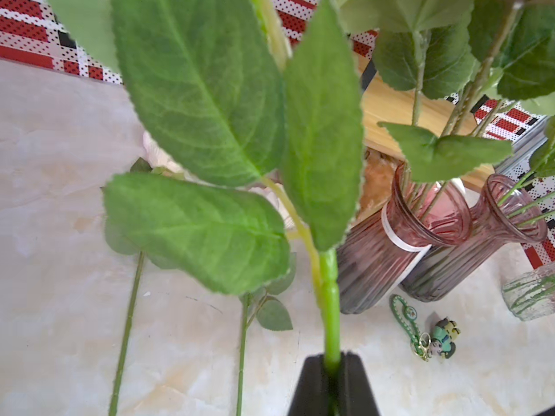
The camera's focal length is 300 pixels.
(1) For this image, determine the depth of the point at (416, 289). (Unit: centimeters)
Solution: about 46 cm
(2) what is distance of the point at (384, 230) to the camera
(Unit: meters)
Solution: about 0.32 m
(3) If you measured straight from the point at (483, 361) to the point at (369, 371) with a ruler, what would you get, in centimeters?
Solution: about 22 cm
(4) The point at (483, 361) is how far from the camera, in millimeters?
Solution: about 453 mm
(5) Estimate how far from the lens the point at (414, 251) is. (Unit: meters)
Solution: about 0.31 m
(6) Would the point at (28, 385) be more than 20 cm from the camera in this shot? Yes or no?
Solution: yes
